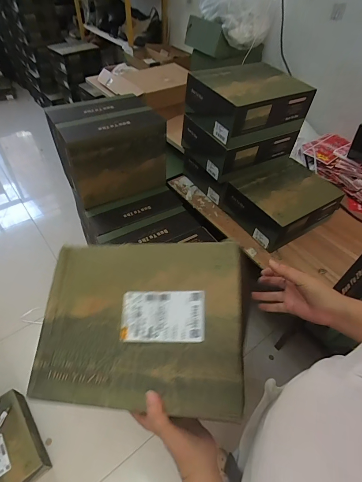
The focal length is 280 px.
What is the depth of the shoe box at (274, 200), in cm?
100.1
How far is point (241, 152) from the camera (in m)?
0.951
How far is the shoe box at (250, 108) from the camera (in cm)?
91.7
